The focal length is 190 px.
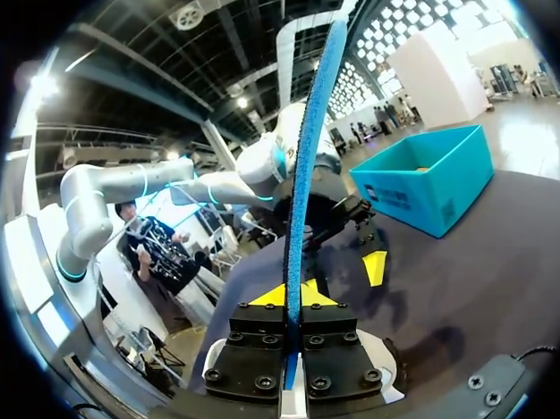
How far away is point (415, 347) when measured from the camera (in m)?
0.141

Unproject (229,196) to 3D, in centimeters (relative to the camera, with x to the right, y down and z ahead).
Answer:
(-14.1, -3.5, 51.1)

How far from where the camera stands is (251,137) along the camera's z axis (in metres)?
7.442

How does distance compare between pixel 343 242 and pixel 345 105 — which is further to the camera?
pixel 345 105

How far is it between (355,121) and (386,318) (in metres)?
7.729

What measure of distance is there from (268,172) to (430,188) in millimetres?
304

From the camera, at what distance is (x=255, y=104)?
20.731 feet

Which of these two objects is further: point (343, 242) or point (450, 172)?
point (343, 242)

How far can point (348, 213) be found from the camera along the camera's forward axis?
22.8 cm

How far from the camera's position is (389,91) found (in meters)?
5.011

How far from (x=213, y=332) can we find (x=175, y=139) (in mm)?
6968

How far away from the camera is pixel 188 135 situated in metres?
5.909

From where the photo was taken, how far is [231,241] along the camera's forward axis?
3865 millimetres

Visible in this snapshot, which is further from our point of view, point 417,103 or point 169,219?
point 417,103

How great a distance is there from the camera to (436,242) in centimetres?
26.5

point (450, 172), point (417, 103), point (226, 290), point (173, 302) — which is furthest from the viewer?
point (417, 103)

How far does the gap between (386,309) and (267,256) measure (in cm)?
57.0

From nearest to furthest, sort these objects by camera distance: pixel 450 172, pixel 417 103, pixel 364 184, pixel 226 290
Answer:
pixel 450 172, pixel 364 184, pixel 226 290, pixel 417 103

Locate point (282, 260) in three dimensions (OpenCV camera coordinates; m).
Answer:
(0.007, 0.177, 0.640)

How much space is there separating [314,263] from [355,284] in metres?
0.130

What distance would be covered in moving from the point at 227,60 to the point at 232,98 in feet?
5.799

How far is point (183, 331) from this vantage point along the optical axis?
81.57 inches

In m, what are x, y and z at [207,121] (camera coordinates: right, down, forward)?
(-2.570, -3.107, 5.774)
